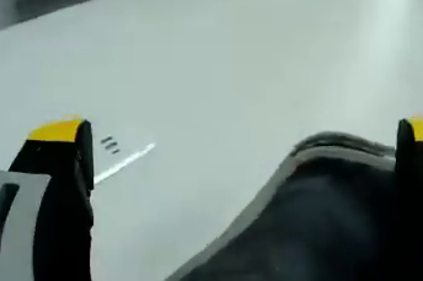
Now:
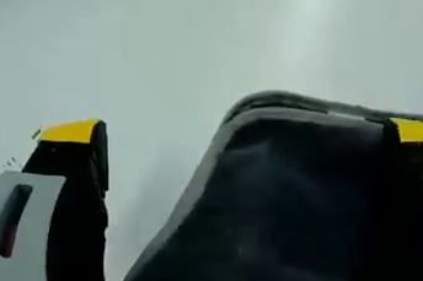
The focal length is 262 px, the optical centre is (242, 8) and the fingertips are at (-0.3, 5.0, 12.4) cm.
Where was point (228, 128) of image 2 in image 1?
[291, 164]
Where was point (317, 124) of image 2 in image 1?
[368, 165]
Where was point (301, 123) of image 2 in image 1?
[358, 165]
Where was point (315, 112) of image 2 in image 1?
[372, 155]
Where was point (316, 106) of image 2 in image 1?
[374, 150]
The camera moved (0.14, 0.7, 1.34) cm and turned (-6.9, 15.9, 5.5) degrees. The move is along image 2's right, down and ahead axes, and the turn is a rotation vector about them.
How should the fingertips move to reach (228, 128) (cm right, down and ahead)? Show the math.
Match in image 1: (291, 164)
Lens distortion: too large to triangulate
Depth by eye: about 15.8 cm
Right of the camera: about -0.9 cm
Down from the camera: about 7.8 cm
Offset = (right, down, depth) - fingertips = (-0.9, 7.8, 15.8) - (-0.3, 5.0, 12.4) = (-0.6, 2.8, 3.4) cm
Would closing now pinch that exact spot? no
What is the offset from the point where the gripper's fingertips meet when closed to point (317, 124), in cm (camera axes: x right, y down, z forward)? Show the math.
Match in image 1: (368, 165)
Lens distortion: too large to triangulate
Depth by eye: about 16.0 cm
Right of the camera: about 5.1 cm
Down from the camera: about 7.9 cm
Offset = (right, down, depth) - fingertips = (5.1, 7.9, 16.0) - (-0.3, 5.0, 12.4) = (5.4, 2.9, 3.6) cm
Would closing now pinch that exact spot? no
